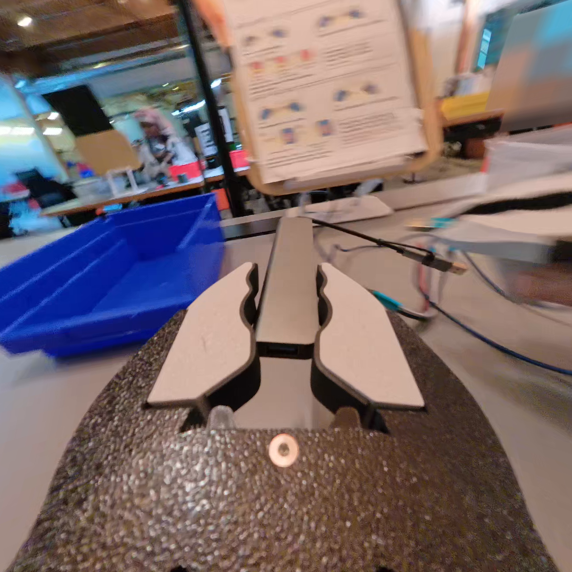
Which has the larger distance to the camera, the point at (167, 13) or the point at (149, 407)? The point at (167, 13)
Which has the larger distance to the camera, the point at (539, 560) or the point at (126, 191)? The point at (126, 191)
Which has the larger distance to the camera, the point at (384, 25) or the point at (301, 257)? The point at (384, 25)
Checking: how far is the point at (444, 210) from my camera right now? 18.2 inches
